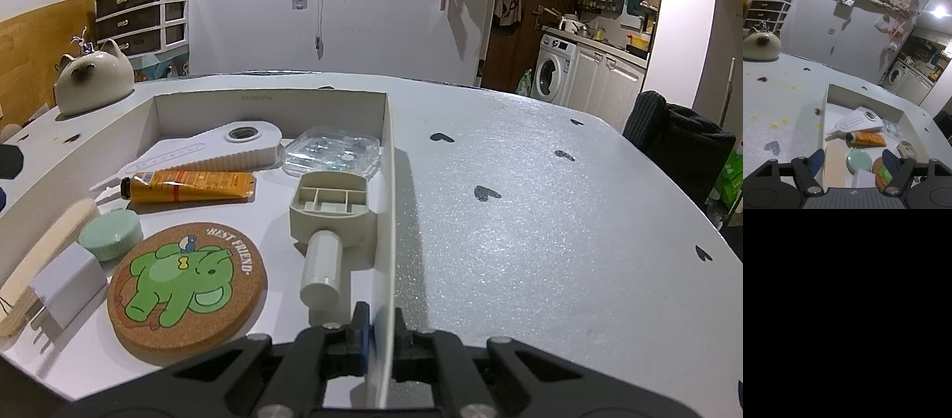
Operator: Where along the depth axis is the tin located at <858, 161>, counting from the camera?
A) 224mm
B) 337mm
Robot: A) 224mm
Operator: i need the depth for the ceramic cat-shaped pot located at <760, 44>
A) 614mm
B) 369mm
Robot: B) 369mm
Operator: What margin of depth does pixel <950, 60> have over pixel <773, 163>?
A) 1606mm
B) 5046mm
C) 2847mm
D) 906mm
Robot: A) 1606mm
Operator: How far from the camera would you say pixel <810, 78> is?
A) 449mm
B) 641mm
Robot: A) 449mm
